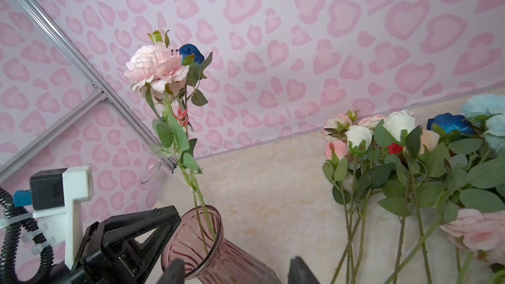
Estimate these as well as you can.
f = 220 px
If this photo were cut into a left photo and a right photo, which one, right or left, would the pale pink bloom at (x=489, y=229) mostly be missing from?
Left
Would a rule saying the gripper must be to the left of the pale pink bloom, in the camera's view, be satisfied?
Yes
